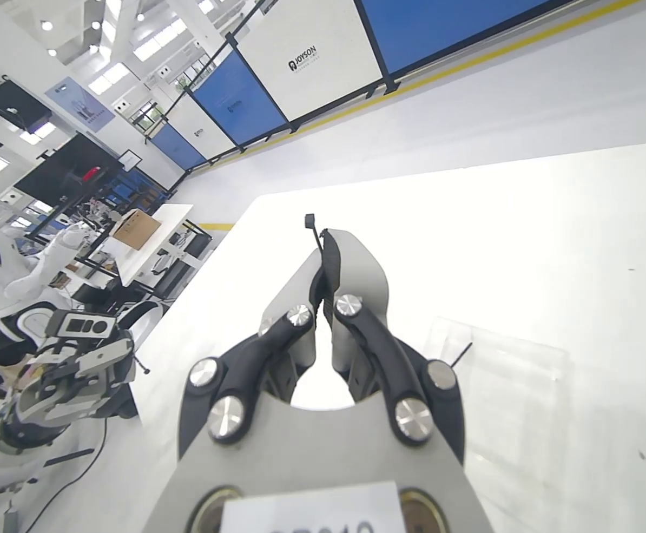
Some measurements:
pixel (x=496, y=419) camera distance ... 20.2 cm
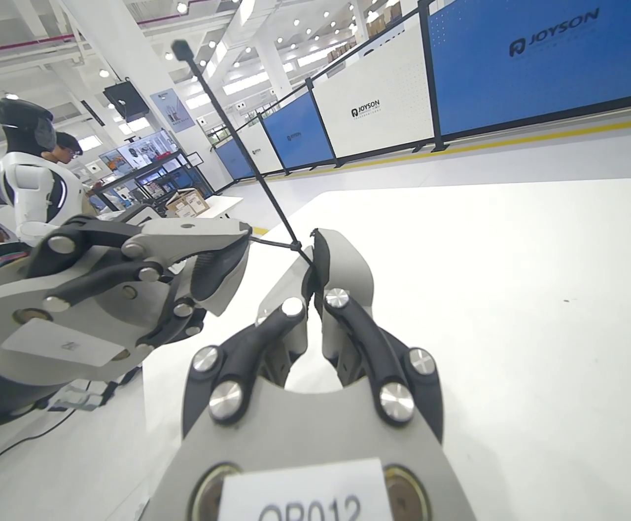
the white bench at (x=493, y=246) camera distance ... 27.6 cm
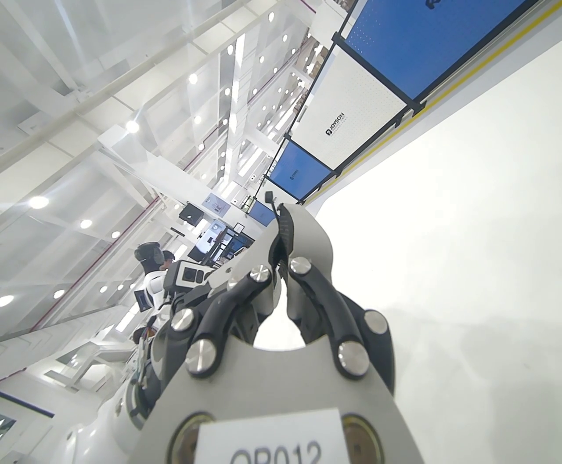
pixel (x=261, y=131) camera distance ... 567.6 cm
